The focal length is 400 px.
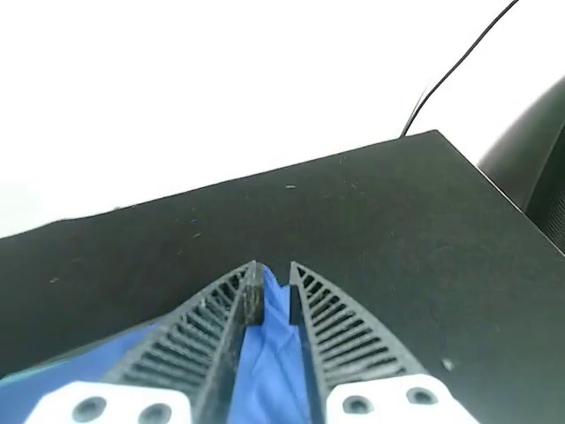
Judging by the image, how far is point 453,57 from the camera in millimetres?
383

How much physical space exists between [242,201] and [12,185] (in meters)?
0.183

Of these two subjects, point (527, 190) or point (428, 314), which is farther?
point (527, 190)

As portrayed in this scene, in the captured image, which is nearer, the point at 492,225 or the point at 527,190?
the point at 492,225

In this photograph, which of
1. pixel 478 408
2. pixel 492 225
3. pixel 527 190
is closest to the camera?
pixel 478 408

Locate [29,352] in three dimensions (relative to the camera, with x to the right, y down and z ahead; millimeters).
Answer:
(-182, 97, 276)

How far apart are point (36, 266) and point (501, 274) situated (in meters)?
0.388

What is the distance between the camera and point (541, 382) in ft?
0.970

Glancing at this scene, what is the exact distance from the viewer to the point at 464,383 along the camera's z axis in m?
0.291

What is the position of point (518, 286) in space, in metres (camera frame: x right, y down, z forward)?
(0.195, 0.064, 0.345)

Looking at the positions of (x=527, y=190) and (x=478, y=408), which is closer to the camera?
(x=478, y=408)

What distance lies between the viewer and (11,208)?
32.8 centimetres

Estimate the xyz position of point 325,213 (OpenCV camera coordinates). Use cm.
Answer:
(3.1, 0.1, 37.7)

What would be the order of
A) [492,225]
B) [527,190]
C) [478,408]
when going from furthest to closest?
[527,190]
[492,225]
[478,408]

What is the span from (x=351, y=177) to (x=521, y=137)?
0.271 m

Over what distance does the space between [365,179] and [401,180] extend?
0.123ft

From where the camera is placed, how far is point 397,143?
0.449 m

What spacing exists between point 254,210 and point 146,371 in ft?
0.945

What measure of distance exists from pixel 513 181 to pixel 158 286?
1.557ft

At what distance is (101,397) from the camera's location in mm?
74

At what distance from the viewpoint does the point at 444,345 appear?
0.307 metres

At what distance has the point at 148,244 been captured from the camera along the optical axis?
338 millimetres

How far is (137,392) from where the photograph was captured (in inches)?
2.94
